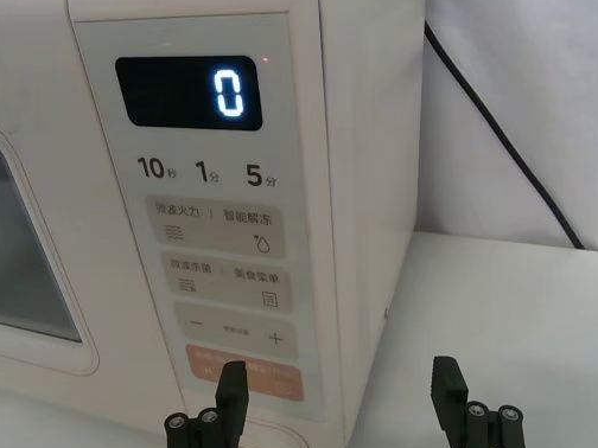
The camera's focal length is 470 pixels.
Looking at this photo, what's the depth of the point at x=546, y=230? That's 44 cm.
how far away is the display at x=190, y=91 from the camera in this shot Close to 16 cm.
How far off is the point at x=455, y=232 from whoever took this picture? It's roughly 48 cm from the lens.
How distant is the point at x=357, y=216 from the display at x=190, y=91? I'd say 10 cm.
Tell me the distance from the viewpoint to the point at x=551, y=369. It's 31 cm away.
